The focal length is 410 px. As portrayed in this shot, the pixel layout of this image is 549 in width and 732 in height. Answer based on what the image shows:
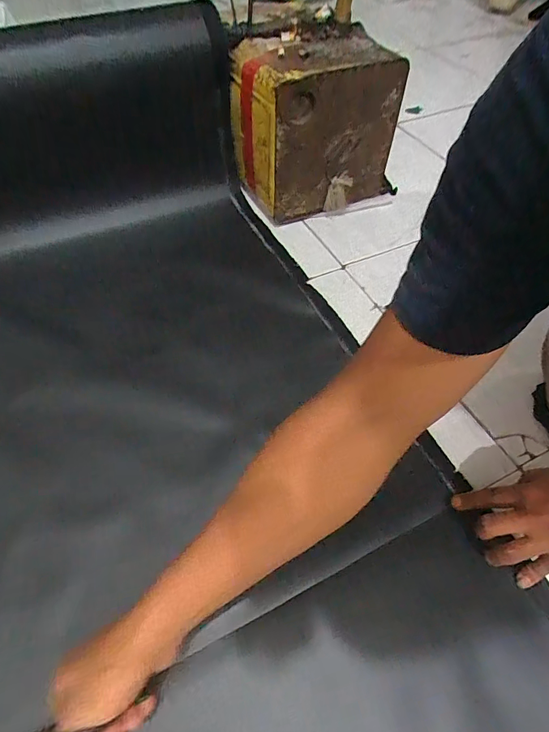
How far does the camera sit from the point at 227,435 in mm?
509

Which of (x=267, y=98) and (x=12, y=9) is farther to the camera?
(x=12, y=9)

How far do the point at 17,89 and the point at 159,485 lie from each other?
0.569 metres

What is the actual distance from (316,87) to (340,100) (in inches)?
1.74

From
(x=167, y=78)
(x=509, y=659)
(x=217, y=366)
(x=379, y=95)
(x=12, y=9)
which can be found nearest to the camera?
(x=509, y=659)

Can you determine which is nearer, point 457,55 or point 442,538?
point 442,538

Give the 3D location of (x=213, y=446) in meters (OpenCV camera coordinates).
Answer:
(-0.076, 0.099, 0.502)

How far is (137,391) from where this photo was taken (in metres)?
0.548

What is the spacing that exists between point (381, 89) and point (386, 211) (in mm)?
209

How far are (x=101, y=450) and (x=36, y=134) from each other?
0.557 meters

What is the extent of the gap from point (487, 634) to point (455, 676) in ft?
0.167

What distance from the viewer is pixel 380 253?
717mm

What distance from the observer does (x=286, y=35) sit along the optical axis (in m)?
0.678

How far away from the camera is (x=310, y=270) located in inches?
27.23

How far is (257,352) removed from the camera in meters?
0.597

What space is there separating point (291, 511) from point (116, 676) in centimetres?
17.0

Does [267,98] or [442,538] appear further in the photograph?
[267,98]

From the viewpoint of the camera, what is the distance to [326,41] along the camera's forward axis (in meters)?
0.660

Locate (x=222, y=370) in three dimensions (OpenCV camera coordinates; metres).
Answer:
(-0.073, 0.006, 0.573)

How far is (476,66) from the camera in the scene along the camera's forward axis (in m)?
1.416

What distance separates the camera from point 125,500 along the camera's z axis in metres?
0.471

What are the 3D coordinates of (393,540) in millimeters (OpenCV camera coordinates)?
(130, 191, 446)

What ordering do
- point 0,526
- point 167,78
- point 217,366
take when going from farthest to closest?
1. point 167,78
2. point 217,366
3. point 0,526
